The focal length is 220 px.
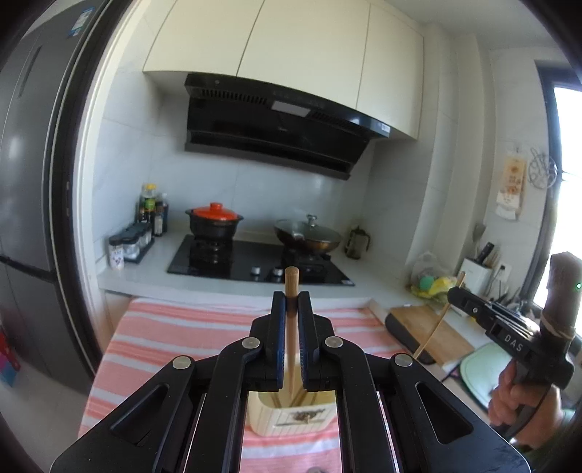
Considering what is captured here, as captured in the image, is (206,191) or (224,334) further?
(206,191)

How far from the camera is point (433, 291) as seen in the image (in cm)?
81.8

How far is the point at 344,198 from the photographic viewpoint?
131.2cm

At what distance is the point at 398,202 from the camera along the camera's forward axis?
1045 mm

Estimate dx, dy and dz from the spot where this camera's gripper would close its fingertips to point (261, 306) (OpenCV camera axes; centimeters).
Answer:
(-8.9, 17.9, 58.2)

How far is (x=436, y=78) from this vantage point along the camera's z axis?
0.72 metres

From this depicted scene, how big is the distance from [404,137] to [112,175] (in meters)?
1.30

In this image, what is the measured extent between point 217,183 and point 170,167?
0.892 feet

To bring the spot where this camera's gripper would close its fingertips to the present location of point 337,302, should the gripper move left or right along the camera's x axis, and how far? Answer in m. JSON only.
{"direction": "right", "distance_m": 0.180}

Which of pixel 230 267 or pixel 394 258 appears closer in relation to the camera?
pixel 230 267

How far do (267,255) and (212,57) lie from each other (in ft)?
2.94

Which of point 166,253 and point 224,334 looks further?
point 166,253

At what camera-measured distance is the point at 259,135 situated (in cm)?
94.7

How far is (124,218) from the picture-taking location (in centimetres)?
75.1

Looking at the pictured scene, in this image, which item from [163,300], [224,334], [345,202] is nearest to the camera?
[224,334]

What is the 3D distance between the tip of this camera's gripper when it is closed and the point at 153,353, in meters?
0.49

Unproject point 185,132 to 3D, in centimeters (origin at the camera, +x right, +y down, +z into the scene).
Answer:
(-53.2, -55.3, 97.0)

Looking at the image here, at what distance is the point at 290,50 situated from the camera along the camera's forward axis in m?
0.64

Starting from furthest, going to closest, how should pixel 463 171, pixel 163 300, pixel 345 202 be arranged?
pixel 345 202, pixel 463 171, pixel 163 300

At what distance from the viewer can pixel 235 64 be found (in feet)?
2.03

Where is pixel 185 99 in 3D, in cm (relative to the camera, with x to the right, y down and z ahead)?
(-53.8, -73.5, 90.9)

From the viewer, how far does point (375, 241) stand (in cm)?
119.7

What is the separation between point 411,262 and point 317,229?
0.49 meters

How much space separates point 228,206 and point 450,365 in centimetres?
119.2

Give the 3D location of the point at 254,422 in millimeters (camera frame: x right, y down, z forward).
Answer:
(-63, 328, 303)

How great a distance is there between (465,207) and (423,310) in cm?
53.2

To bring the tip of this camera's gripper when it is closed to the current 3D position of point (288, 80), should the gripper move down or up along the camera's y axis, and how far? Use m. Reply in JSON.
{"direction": "up", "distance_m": 0.634}
